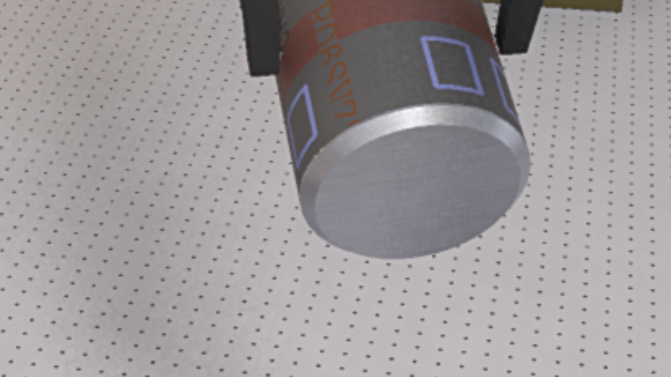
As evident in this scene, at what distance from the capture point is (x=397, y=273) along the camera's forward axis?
211.9cm

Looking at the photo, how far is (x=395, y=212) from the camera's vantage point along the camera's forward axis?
1.776ft

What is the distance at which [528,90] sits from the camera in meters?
2.52

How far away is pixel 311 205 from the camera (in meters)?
0.53

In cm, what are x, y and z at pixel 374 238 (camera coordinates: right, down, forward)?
(1.3, 1.6, 55.0)

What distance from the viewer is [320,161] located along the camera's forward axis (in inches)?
20.49

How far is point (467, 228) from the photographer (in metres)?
0.55

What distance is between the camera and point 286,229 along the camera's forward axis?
219.8cm

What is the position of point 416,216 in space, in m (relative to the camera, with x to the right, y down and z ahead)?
(0.026, 0.009, 0.545)

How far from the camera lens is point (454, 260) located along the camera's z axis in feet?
7.04

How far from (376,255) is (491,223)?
0.128 feet

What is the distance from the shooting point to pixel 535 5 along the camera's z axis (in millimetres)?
552

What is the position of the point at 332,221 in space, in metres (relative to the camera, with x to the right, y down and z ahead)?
(-0.001, 0.011, 0.540)
